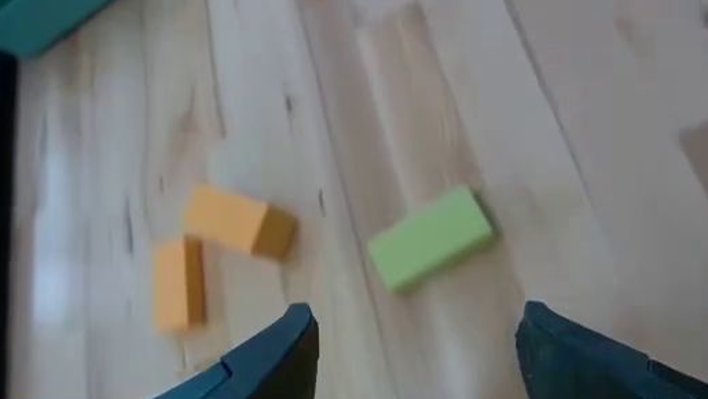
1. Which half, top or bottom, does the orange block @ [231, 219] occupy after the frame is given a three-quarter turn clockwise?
bottom
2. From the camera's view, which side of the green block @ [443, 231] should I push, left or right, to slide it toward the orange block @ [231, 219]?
right
